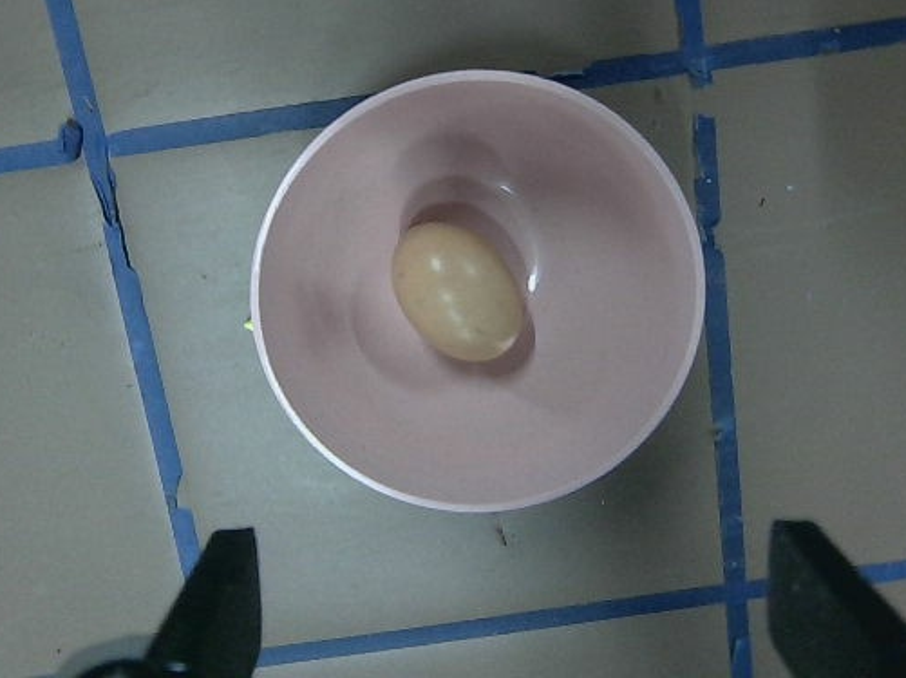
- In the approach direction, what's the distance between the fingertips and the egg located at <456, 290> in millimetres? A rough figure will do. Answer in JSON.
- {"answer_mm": 150}
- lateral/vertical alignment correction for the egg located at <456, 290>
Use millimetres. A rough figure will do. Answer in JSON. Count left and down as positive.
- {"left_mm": 8, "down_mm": -25}
